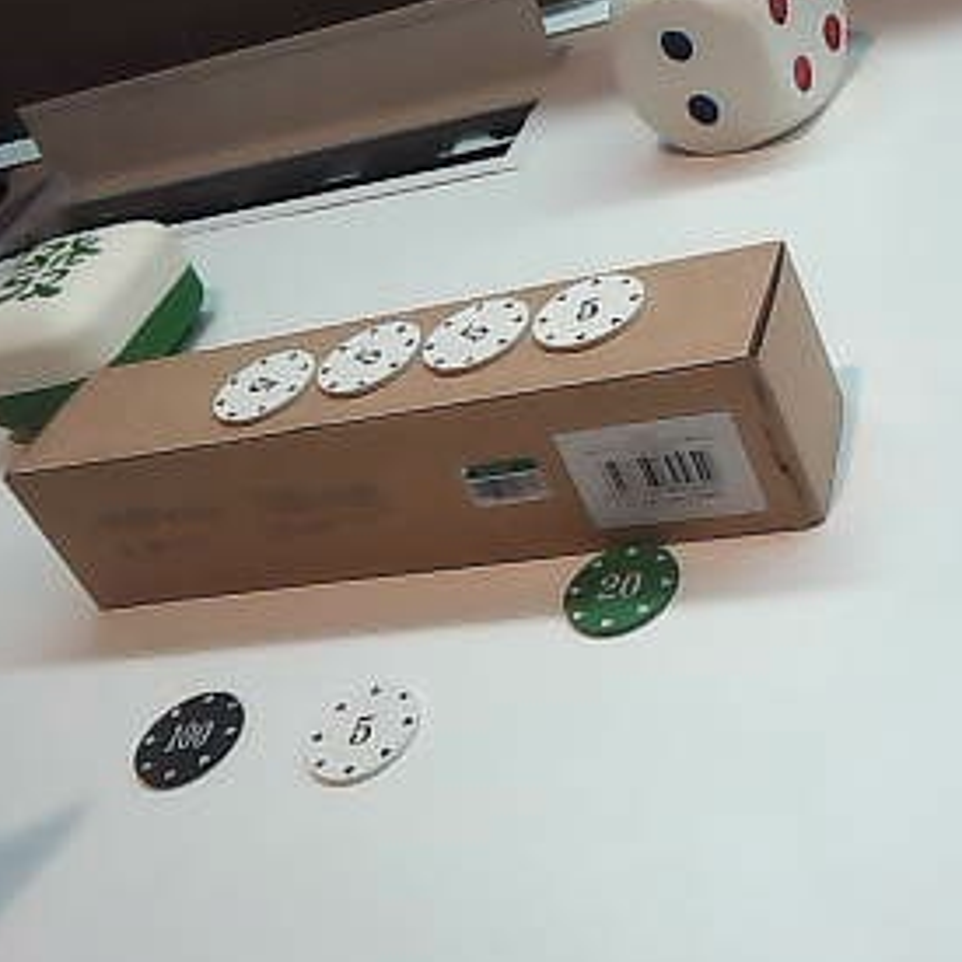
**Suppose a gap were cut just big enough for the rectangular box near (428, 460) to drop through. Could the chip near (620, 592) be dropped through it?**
yes

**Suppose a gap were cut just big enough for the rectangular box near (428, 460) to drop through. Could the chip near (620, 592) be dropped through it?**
yes

